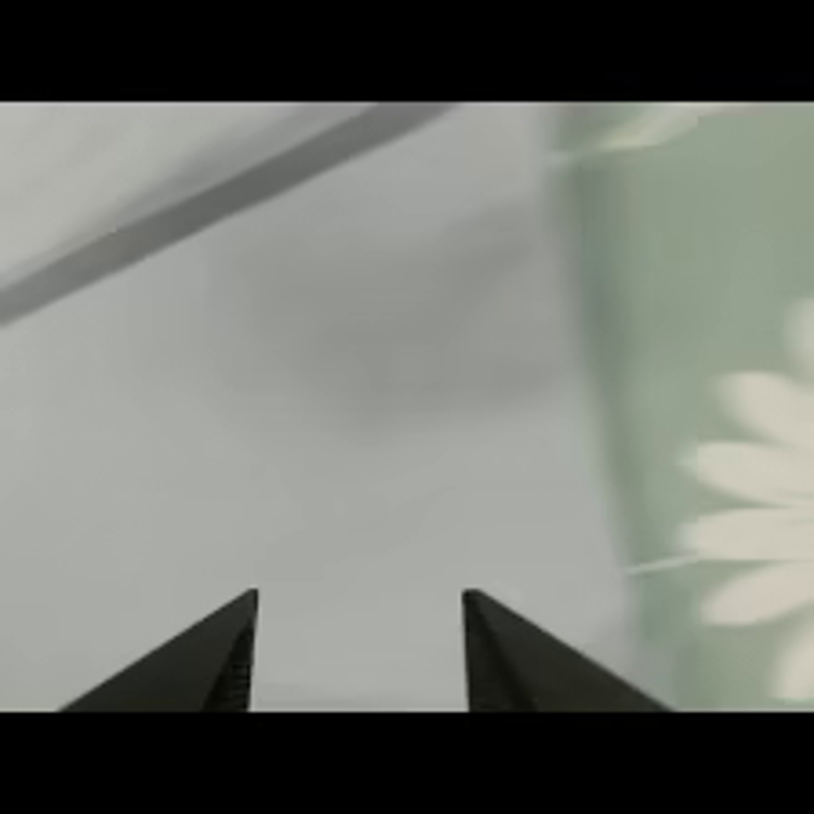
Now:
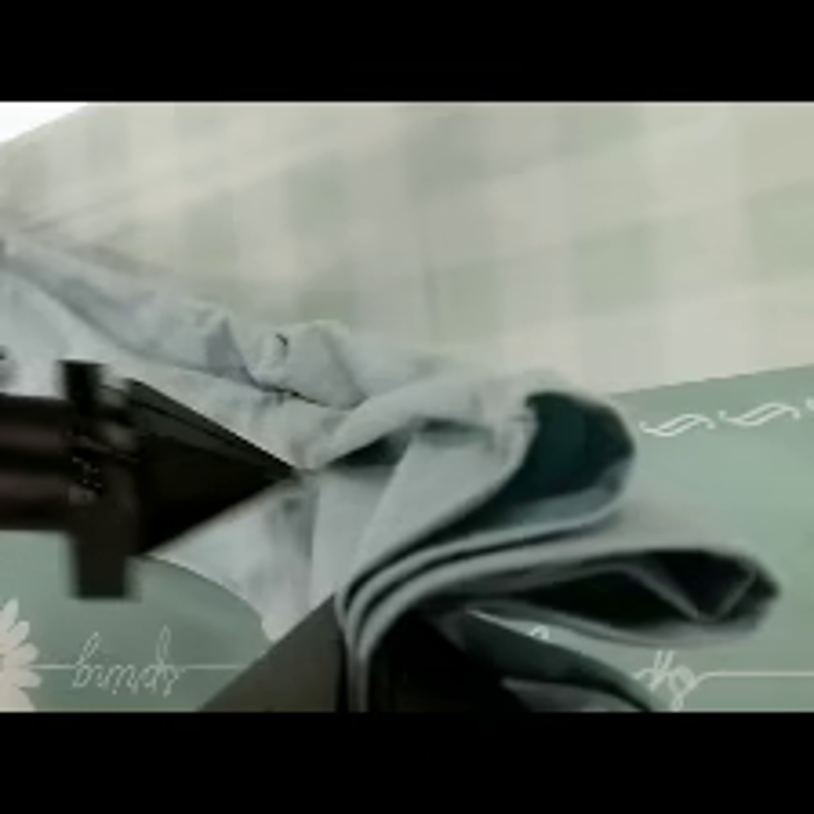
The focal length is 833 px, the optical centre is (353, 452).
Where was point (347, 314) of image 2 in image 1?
out of view
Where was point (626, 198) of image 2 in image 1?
out of view
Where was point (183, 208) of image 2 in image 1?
out of view
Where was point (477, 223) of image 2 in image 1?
out of view
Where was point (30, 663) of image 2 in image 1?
out of view
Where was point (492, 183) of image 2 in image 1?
out of view
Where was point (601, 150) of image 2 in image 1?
out of view
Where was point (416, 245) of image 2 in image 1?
out of view
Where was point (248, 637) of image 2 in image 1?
out of view
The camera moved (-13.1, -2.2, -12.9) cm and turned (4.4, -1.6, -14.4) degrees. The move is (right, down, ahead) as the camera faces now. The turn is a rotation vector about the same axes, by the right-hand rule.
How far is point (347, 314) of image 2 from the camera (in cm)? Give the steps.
Match in image 1: out of view, so can't triangulate
Depth ≈ 47.7 cm
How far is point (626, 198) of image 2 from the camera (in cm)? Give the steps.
Match in image 1: out of view, so can't triangulate
Depth ≈ 40.2 cm
